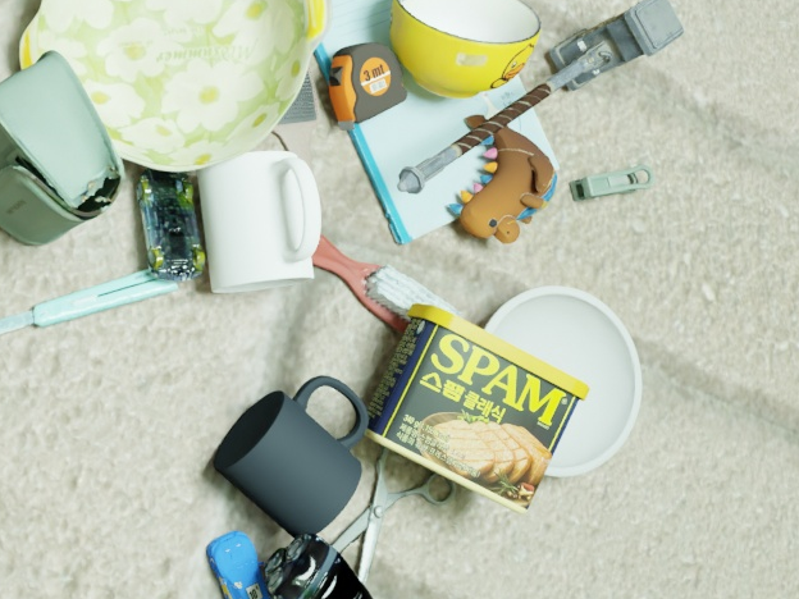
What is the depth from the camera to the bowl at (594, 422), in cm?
94.4
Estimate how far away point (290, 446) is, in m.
0.791
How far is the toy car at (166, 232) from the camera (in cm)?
84.1
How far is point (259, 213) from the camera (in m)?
0.793
